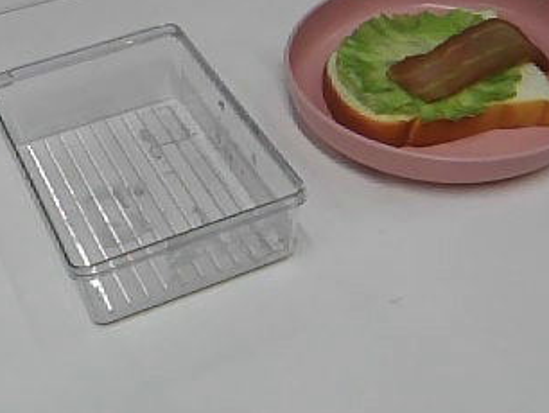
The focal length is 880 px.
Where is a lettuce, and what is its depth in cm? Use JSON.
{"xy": [386, 38], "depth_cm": 59.2}
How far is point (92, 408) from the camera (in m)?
0.439
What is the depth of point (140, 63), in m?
0.584
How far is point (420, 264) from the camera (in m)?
0.493
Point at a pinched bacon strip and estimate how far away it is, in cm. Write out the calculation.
Pixel: (490, 47)
Endpoints: (391, 78), (531, 41)
Size in the image = √((531 − 391)² + (78 − 41)²) = 145 px
True size ≈ 9.3 cm
Distance = focal length × true size / size in the image = 880 × 9.3 / 145 = 56.4 cm
